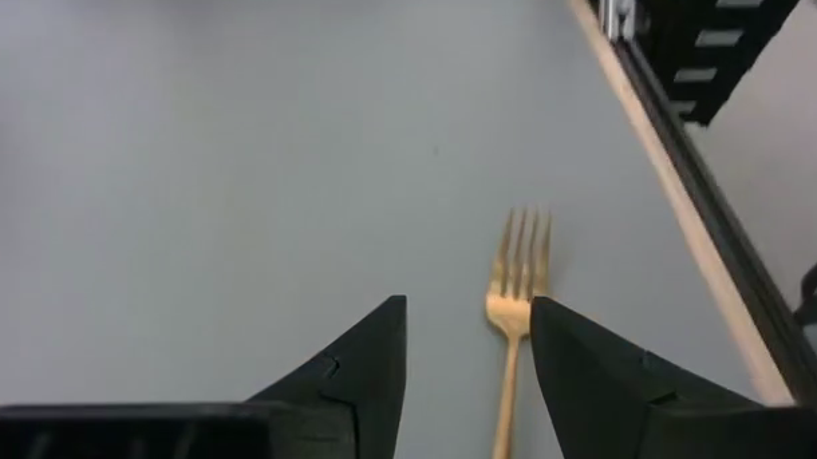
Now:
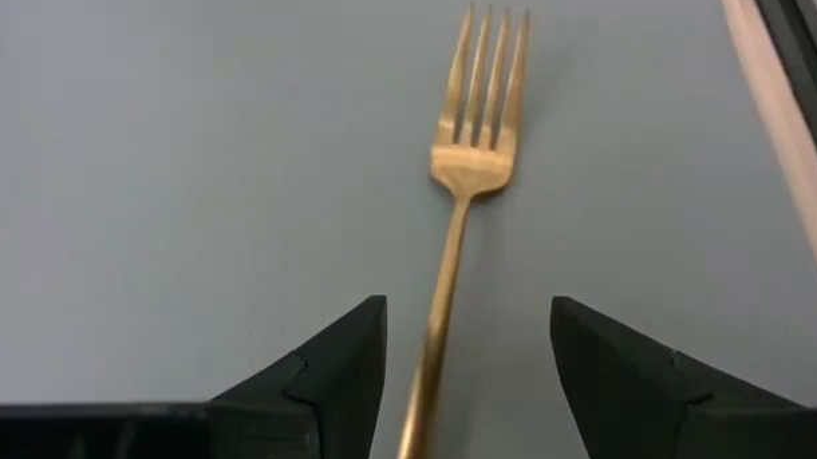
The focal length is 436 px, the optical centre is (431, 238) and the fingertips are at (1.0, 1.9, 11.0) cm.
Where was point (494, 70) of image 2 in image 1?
[527, 250]
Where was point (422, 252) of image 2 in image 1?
[485, 381]
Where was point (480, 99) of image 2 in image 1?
[518, 270]
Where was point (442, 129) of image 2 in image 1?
[493, 289]
